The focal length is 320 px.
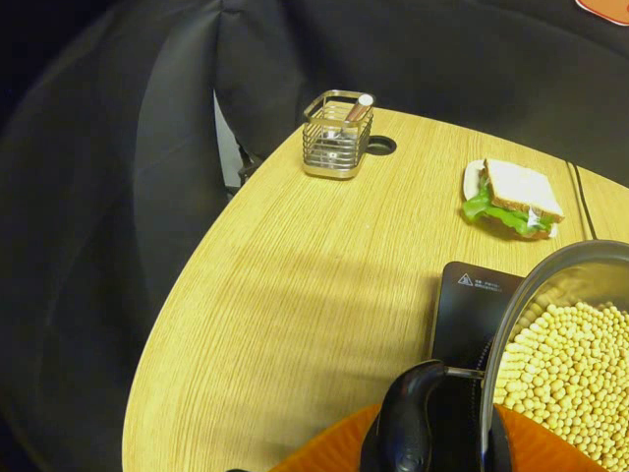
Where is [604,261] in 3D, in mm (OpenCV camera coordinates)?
(195, 14, 146)

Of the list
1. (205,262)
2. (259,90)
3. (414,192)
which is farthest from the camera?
(259,90)

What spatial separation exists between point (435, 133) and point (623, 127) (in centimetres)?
39.7

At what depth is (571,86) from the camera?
377 millimetres

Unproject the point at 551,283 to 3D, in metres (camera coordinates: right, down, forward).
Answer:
(0.149, 0.033, 0.156)

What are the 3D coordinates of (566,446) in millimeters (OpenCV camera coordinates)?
(78, 83, 57)

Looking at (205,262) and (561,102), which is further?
(561,102)

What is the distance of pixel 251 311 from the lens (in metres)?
0.299

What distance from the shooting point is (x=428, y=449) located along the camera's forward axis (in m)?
0.085

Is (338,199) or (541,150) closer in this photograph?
(338,199)

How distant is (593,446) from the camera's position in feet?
0.298

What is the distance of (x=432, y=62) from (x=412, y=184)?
1.109ft

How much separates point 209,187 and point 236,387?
0.552 meters

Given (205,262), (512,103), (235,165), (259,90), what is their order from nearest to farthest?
1. (205,262)
2. (512,103)
3. (259,90)
4. (235,165)

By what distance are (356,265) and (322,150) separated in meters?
0.179

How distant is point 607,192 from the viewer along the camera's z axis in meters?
0.417

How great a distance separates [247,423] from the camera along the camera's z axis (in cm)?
22.4

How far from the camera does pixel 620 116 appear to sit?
34.9 cm

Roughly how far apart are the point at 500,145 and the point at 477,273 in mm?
406

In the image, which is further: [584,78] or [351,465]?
[584,78]

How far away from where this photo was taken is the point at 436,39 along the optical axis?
18.51 inches

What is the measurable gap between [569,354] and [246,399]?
0.262m

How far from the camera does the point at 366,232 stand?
1.174ft
